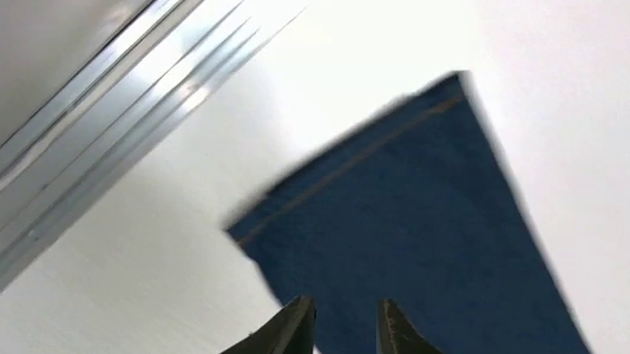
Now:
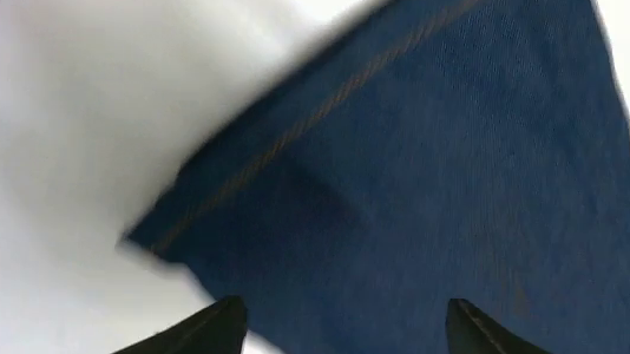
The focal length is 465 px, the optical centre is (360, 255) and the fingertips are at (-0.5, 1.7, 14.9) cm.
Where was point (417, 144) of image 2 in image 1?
[395, 193]
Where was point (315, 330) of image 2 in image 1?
[329, 319]
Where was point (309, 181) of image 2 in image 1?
[336, 208]
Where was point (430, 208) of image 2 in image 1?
[402, 234]
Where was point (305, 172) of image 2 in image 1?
[334, 202]
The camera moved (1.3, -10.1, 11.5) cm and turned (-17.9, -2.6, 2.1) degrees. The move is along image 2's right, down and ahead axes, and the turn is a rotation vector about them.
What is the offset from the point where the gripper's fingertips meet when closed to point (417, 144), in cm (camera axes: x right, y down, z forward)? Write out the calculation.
Same point in image 1: (395, 193)
Lens distortion: small
Without the rotation = (395, 193) rotated by (17.9, 2.6, -2.1) degrees = (416, 31)
Disparity in y = 31 - 144 = -113 px
Pixels from centre = 31 - 255 = -224 px
Depth = (focal length * move down - pixels from centre * move ahead) / disparity = (465 * (-10.1) - (-224) * 11.5) / (-113) = (-4696.5 - (-2576)) / (-113) = -2120.5 / (-113) = 18.8 cm
Right of the camera = (x - centre x) * depth / focal length = (417 - 360) * 18.8 / 465 = 2.3 cm
Down from the camera = (y - centre y) * depth / focal length = (144 - 255) * 18.8 / 465 = -4.5 cm
From the fingertips = (right, down, depth) - fingertips = (2.3, -4.5, 18.8) - (-0.5, 1.7, 14.9) = (2.8, -6.2, 3.9) cm
Between the fingers? no
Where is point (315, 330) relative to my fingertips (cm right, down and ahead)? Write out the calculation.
Same point in image 1: (329, 319)
Lens distortion: small
Without the rotation = (329, 319) rotated by (17.9, 2.6, -2.1) degrees = (350, 173)
Disparity in y = 173 - 330 = -157 px
Pixels from centre = 173 - 255 = -82 px
Depth = (focal length * move down - pixels from centre * move ahead) / disparity = (465 * (-10.1) - (-82) * 11.5) / (-157) = (-4696.5 - (-943)) / (-157) = -3753.5 / (-157) = 23.9 cm
Right of the camera = (x - centre x) * depth / focal length = (315 - 360) * 23.9 / 465 = -2.3 cm
Down from the camera = (y - centre y) * depth / focal length = (330 - 255) * 23.9 / 465 = 3.9 cm
From the fingertips = (right, down, depth) - fingertips = (-2.3, 3.9, 23.9) - (-0.5, 1.7, 14.9) = (-1.8, 2.2, 9.0) cm
Between the fingers? no
